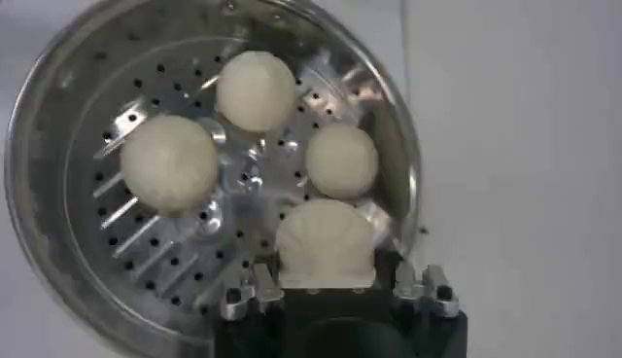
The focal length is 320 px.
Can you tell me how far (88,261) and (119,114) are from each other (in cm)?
12.3

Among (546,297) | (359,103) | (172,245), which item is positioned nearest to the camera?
(172,245)

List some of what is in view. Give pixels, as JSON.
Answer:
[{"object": "steamed baozi", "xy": [324, 243]}]

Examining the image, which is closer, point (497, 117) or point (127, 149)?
point (127, 149)

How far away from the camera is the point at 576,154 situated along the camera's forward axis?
50.5cm

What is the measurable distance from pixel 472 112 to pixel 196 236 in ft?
1.351

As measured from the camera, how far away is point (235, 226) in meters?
0.294

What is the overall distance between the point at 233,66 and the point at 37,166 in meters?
0.161

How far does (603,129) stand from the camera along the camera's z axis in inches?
20.93

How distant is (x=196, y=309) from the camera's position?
268mm

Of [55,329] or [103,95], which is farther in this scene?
[55,329]

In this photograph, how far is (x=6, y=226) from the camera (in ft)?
1.153

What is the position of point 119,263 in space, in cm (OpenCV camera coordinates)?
(-15.4, 6.1, 25.1)

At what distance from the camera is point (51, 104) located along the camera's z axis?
0.701 ft

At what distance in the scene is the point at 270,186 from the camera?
31.3 centimetres

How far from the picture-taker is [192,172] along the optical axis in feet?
0.820

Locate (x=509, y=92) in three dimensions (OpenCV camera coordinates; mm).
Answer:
(294, -139, 482)

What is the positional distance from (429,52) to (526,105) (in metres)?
0.178
